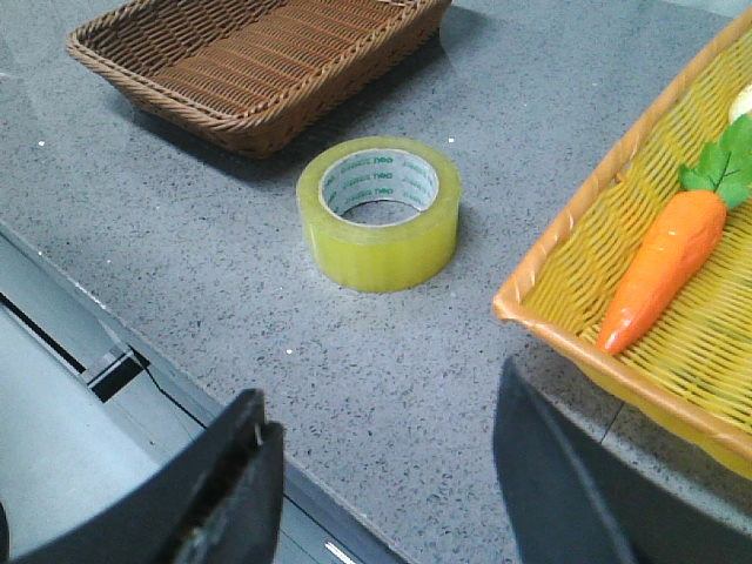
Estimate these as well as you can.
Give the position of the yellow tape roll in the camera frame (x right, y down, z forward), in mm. [12, -7, 368]
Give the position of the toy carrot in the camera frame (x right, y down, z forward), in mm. [190, -22, 355]
